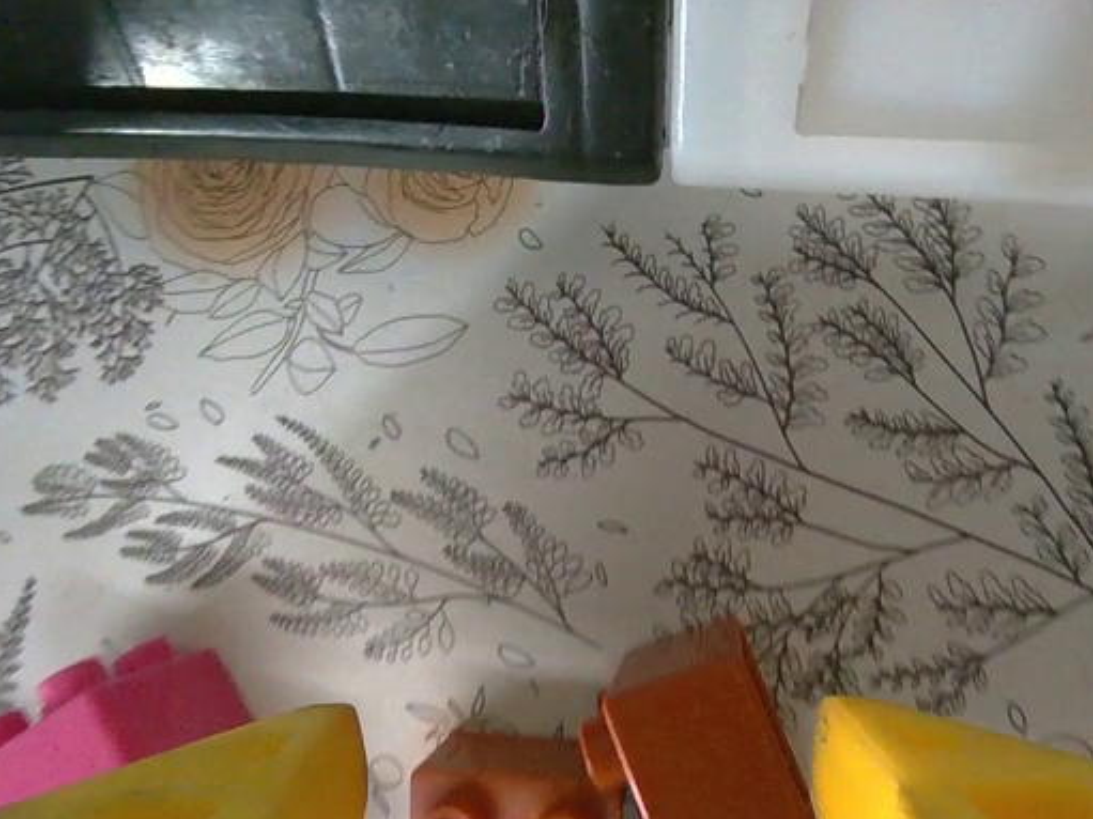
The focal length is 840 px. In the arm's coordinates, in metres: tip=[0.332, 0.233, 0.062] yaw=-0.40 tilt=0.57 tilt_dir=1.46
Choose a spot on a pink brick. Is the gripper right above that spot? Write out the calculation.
Pink brick: at (84, 734)
Spot straight below the gripper: (607, 714)
Error right in the picture ≈ -0.075 m
Error up in the picture ≈ -0.006 m
Picture right, in the arm's axes = (cos(yaw), sin(yaw)) = (cos(-0.40), sin(-0.40)) = (0.921, -0.389)
Picture up, in the arm's axes = (-sin(yaw), cos(yaw)) = (0.389, 0.921)
Move = error right × picture right + error up × picture up = -0.075 × (0.921, -0.389) + (-0.006) × (0.389, 0.921) = (-0.071, 0.024) m
Goal = tip + move = (0.332, 0.233) + (-0.071, 0.024) = (0.261, 0.257) m
Length of the move = √((-0.071)² + 0.024²) = 0.075 m
Lined up (within 0.02 m)? 0.075 ≥ 0.02, so no
